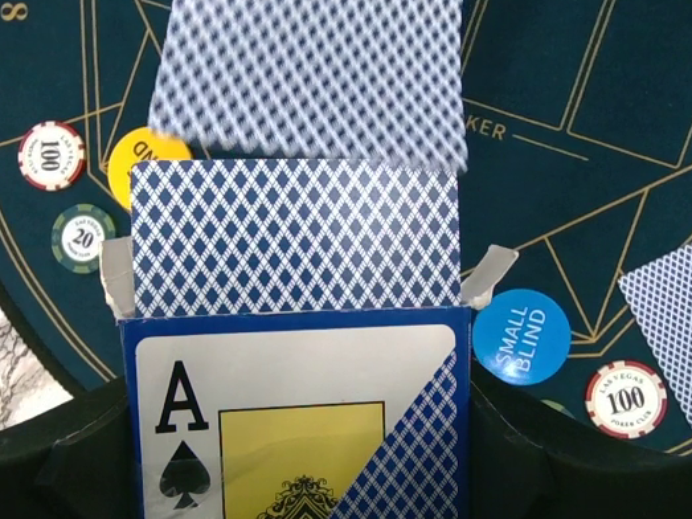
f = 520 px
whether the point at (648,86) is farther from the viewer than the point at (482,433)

Yes

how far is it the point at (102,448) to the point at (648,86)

The distance of the point at (102,448) from the point at (648,86) is about 0.303 metres.

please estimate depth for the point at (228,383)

The point at (228,383) appears at a camera distance of 0.094 metres.

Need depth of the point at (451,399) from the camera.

The point at (451,399) appears at a camera distance of 0.098 metres.

